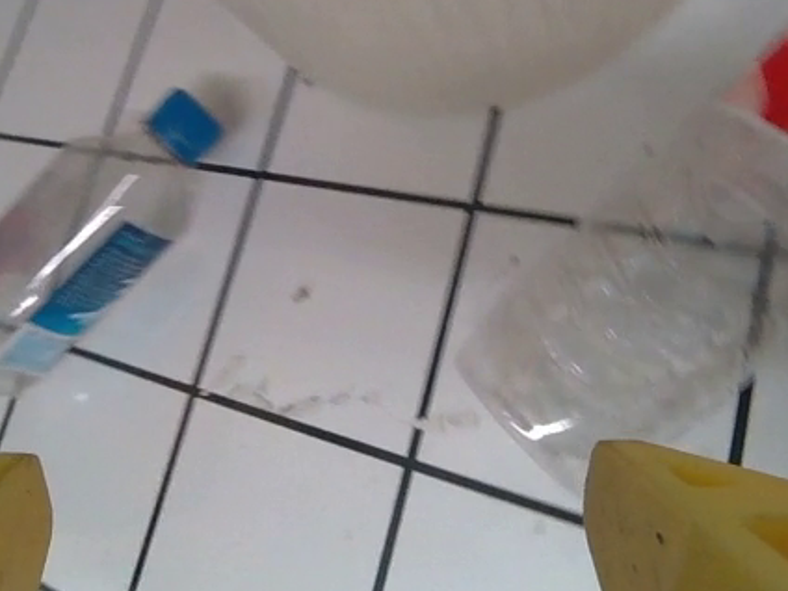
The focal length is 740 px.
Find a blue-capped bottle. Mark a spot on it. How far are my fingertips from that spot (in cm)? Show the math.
Where the fingertips would meet: pixel (313, 488), depth ≈ 9.3 cm
Blue-capped bottle: pixel (39, 270), depth ≈ 31.3 cm
Forward = object depth - fingertip depth = 31.3 - 9.3 = 22.0 cm
Right of the fingertips ≈ -11.2 cm
Down from the fingertips ≈ -1.2 cm
Distance = √(forward² + right² + down²) = √(22.0² + (-11.2)² + (-1.2)²) = 24.7 cm
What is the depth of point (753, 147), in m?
0.20
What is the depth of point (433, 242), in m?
0.29
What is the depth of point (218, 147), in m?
0.35
